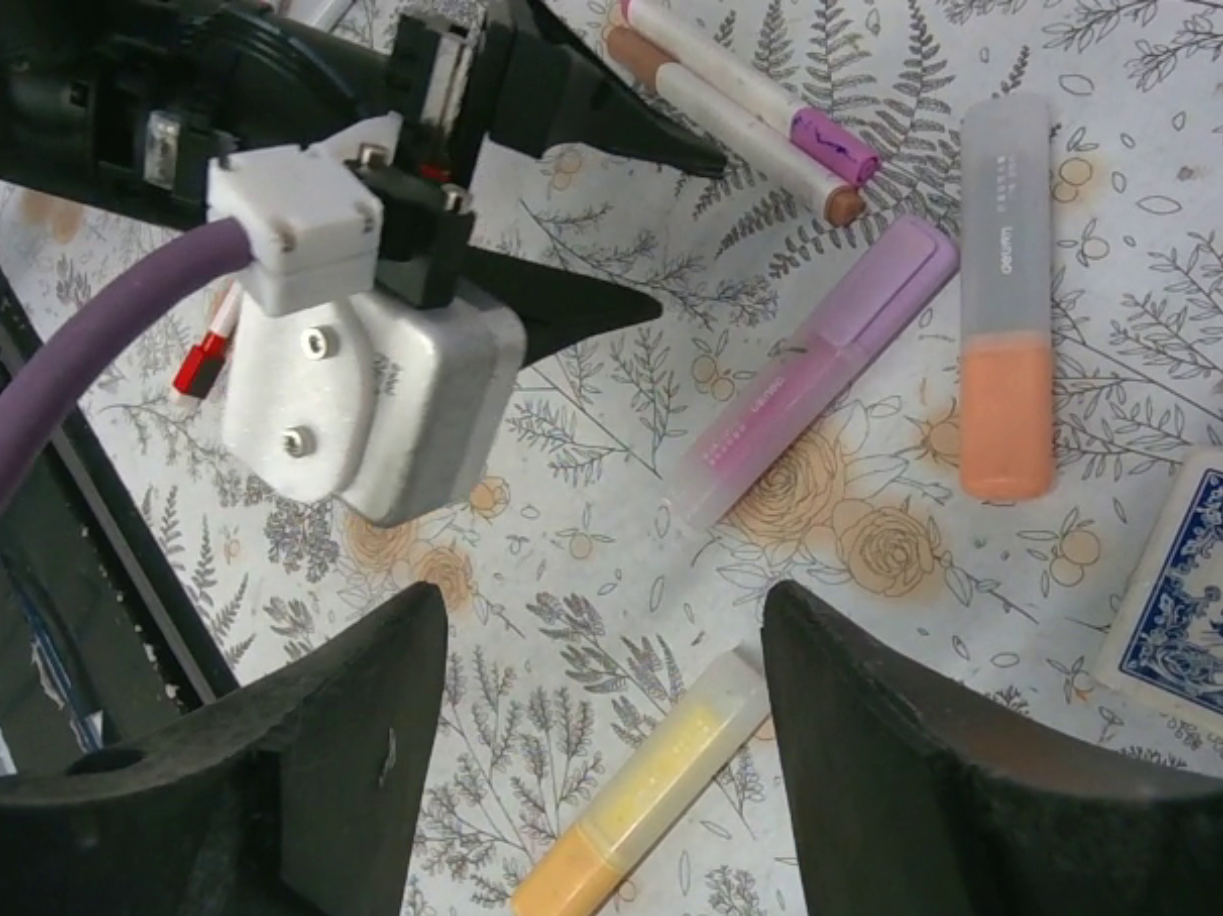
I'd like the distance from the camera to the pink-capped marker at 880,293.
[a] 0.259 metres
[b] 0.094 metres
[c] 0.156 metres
[a]
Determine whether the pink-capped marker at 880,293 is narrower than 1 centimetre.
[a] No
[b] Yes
[a]
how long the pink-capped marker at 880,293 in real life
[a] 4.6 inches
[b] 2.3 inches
[a]
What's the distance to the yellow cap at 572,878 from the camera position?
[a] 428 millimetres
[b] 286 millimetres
[b]
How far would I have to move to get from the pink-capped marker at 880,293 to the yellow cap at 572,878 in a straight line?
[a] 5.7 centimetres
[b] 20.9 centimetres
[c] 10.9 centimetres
[b]
